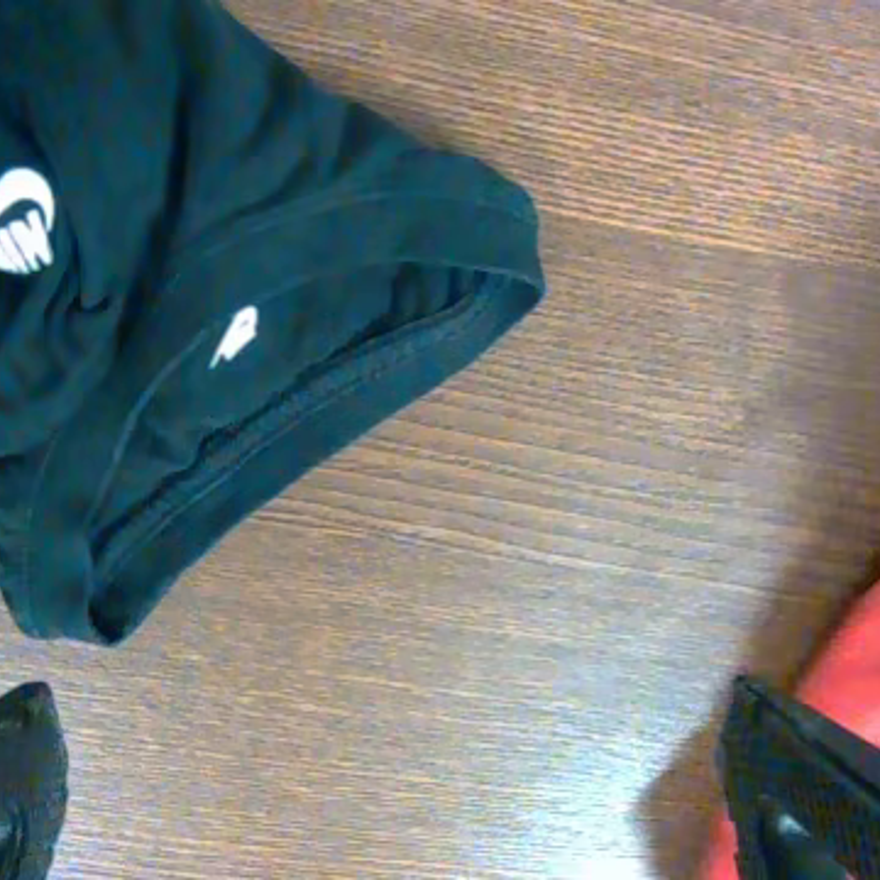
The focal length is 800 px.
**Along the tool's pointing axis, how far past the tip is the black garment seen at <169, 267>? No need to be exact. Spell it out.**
Thirteen centimetres

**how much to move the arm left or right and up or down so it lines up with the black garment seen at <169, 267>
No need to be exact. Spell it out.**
Left six centimetres, up two centimetres

